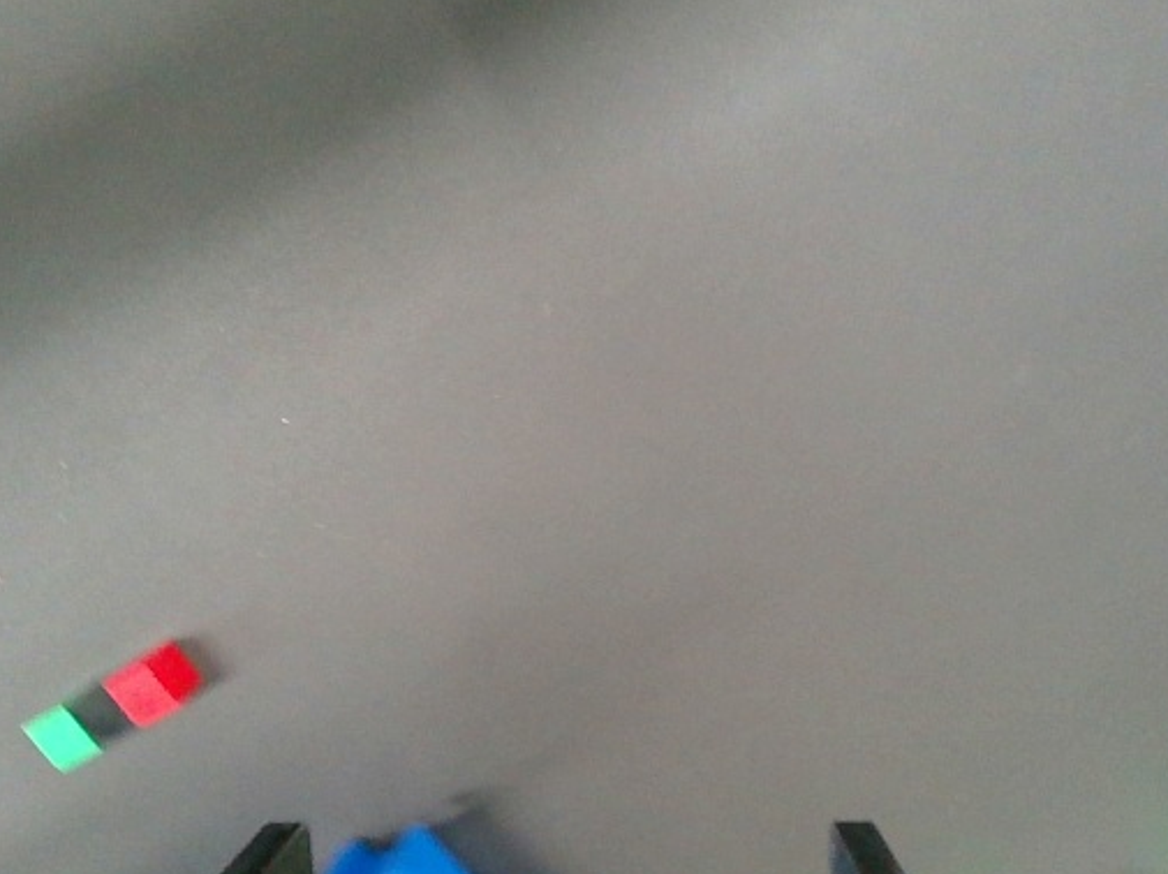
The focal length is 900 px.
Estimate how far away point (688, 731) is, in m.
0.63
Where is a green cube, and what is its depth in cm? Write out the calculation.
Pixel: (58, 734)
Edges: (42, 715), (81, 763)
Size in pixels = √((81 - 42)² + (763 - 715)²) = 62 px
Physical size ≈ 4.3 cm
Depth = focal length × physical size / size in pixels = 900 × 4.3 / 62 = 62.4 cm
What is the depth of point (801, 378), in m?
0.55
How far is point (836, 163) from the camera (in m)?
0.51
